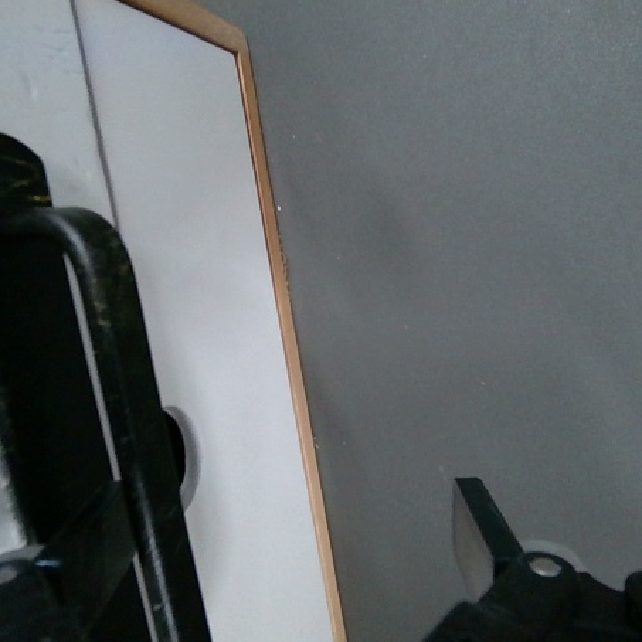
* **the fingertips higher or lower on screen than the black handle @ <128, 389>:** lower
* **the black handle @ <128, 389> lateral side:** left
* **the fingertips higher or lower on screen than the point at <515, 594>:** higher
